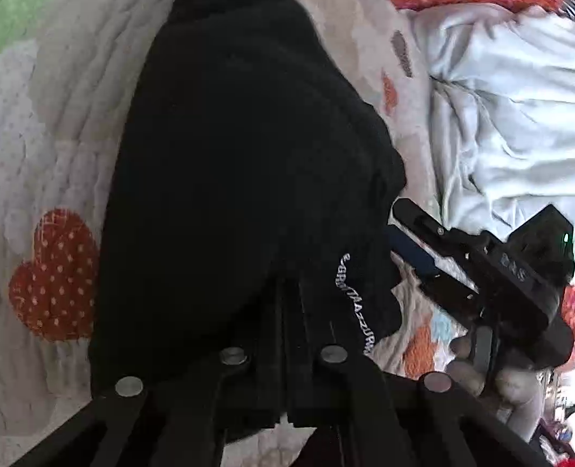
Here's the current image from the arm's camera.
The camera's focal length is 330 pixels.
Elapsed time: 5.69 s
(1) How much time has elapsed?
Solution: The elapsed time is 5.69 s.
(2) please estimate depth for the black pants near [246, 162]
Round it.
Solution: Roughly 12 centimeters from the viewpoint.
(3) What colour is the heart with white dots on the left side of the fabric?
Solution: The heart is red.
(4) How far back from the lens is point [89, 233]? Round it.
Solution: 11 centimeters, roughly.
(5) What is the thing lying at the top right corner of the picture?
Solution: It is a crumpled piece of white fabric, likely a garment.
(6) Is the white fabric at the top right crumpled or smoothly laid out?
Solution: Crumpled
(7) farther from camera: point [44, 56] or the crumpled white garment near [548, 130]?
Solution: The crumpled white garment near [548, 130].
